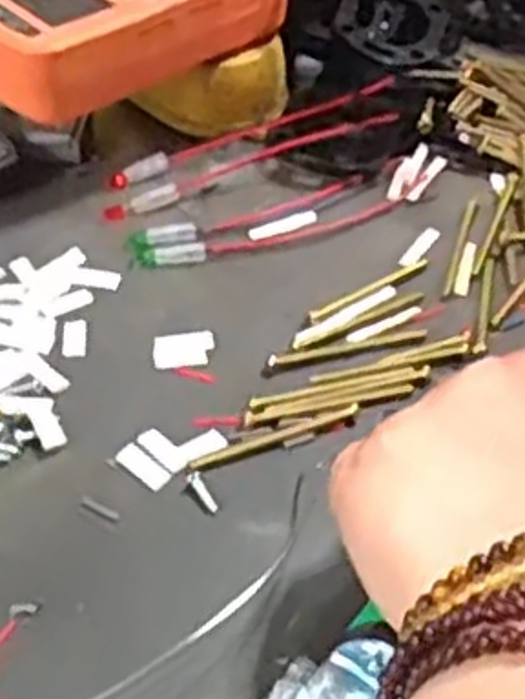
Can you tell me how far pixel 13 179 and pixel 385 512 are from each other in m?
0.280

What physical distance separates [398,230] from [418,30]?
0.153 meters

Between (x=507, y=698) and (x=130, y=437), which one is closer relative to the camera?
(x=507, y=698)

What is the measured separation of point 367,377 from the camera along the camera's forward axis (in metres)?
0.361

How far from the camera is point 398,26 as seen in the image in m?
0.532

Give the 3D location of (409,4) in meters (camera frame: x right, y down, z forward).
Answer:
(0.070, -0.164, 0.529)

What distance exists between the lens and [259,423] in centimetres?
34.4

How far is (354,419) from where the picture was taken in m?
0.347

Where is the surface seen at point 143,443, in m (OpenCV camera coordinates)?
(-0.037, 0.029, 0.339)

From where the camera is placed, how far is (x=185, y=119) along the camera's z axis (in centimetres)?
46.9

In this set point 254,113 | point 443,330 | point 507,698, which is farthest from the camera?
point 254,113

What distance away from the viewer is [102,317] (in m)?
0.386

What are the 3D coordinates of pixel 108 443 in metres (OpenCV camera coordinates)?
(-0.047, 0.029, 0.339)

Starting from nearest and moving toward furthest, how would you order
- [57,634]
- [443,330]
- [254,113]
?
1. [57,634]
2. [443,330]
3. [254,113]

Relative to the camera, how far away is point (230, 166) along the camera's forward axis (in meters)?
0.452

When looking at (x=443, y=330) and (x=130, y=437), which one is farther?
(x=443, y=330)

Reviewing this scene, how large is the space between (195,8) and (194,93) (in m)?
0.045

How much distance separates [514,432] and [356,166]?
239 mm

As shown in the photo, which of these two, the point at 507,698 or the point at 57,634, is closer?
the point at 507,698

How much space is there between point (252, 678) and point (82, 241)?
0.199 meters

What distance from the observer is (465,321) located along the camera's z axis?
0.386 meters

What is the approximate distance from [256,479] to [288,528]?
0.84 inches

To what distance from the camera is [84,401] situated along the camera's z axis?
353mm
